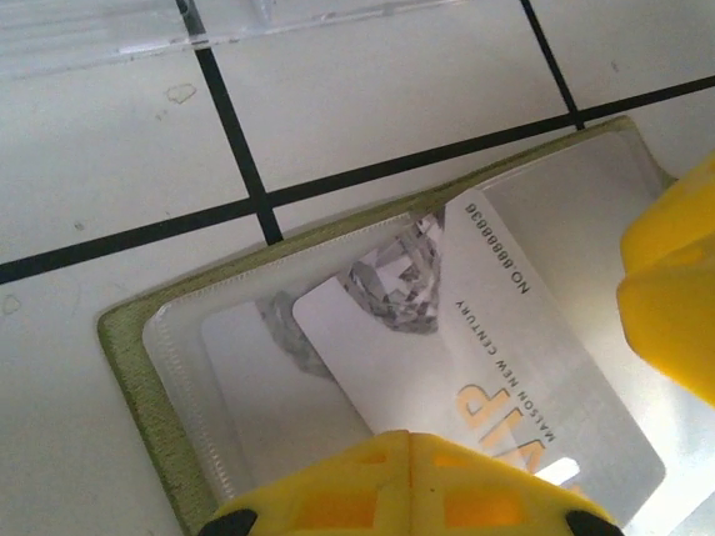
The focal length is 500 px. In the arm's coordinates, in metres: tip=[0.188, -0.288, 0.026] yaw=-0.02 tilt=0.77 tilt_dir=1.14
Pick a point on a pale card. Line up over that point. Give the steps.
Pale card: pixel (500, 351)
Where the gripper would land: (374, 449)
Offset right in the picture ≈ 0.026 m
Offset up in the picture ≈ 0.022 m
Picture right, in the arm's axes = (cos(yaw), sin(yaw)) = (cos(-0.02), sin(-0.02)) = (1.000, -0.020)
Picture up, in the arm's axes = (-sin(yaw), cos(yaw)) = (0.020, 1.000)
Move = offset right * picture right + offset up * picture up = 0.026 * (1.000, -0.020) + 0.022 * (0.020, 1.000) = (0.026, 0.021) m
Target = tip + move = (0.188, -0.288) + (0.026, 0.021) = (0.214, -0.267) m
Distance to move = sqrt(0.026^2 + 0.021^2) = 0.033 m
Lined up before moving (within 0.02 m)? 0.033 >= 0.02, so no
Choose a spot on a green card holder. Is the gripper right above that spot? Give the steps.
Green card holder: pixel (188, 351)
Where the gripper would land: (374, 449)
Offset right in the picture ≈ -0.040 m
Offset up in the picture ≈ 0.020 m
Picture right, in the arm's axes = (cos(yaw), sin(yaw)) = (cos(-0.02), sin(-0.02)) = (1.000, -0.020)
Picture up, in the arm's axes = (-sin(yaw), cos(yaw)) = (0.020, 1.000)
Move = offset right * picture right + offset up * picture up = -0.040 * (1.000, -0.020) + 0.020 * (0.020, 1.000) = (-0.040, 0.021) m
Target = tip + move = (0.188, -0.288) + (-0.040, 0.021) = (0.148, -0.267) m
Distance to move = sqrt((-0.040)^2 + 0.021^2) = 0.045 m
Lined up (within 0.02 m)? 0.045 >= 0.02, so no
